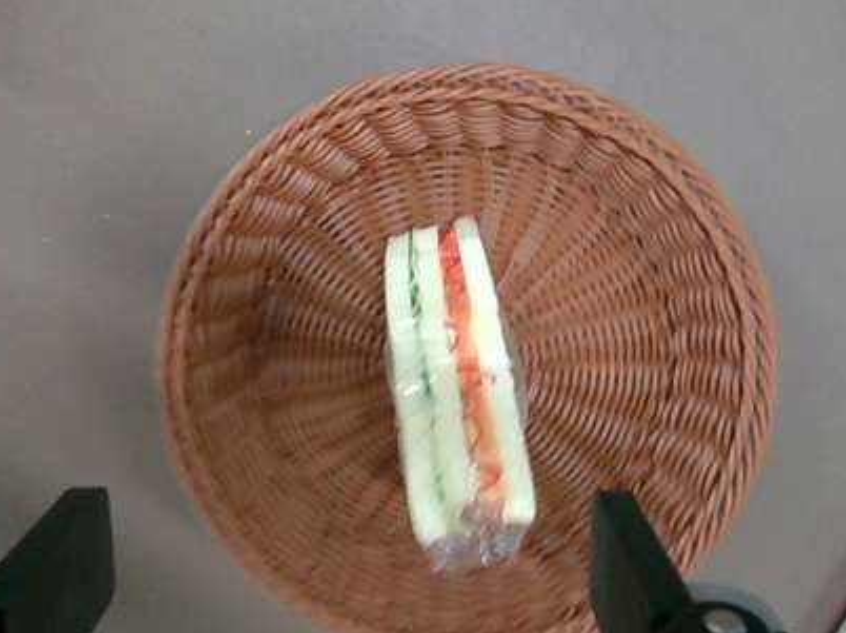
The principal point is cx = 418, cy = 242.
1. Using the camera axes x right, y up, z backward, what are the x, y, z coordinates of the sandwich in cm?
(1.6, -6.0, -35.0)
